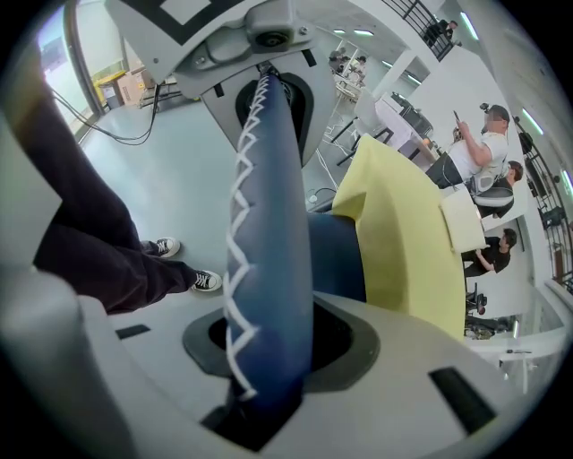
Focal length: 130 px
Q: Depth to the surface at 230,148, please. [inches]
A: The surface at 230,148 sits about 44.3 inches away.
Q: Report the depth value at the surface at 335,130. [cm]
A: I'd say 176.7 centimeters.
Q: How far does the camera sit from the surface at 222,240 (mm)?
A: Close to 838 millimeters.
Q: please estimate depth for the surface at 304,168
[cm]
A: That's 125.9 centimeters.
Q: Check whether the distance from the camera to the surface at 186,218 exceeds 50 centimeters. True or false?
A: True.
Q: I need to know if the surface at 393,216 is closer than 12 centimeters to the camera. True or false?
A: False.
